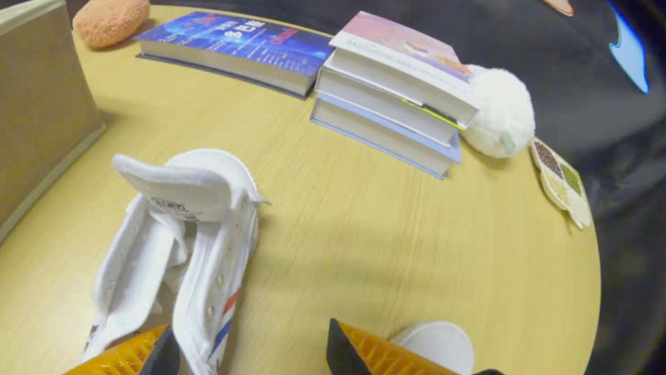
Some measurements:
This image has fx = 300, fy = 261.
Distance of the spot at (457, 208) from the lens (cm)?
It's about 31.3cm away.
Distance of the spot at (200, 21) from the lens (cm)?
It's about 37.2cm away.
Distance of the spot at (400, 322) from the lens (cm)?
It's about 21.5cm away.
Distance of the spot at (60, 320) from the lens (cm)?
It's about 12.2cm away.
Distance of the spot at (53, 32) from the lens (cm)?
It's about 12.4cm away.
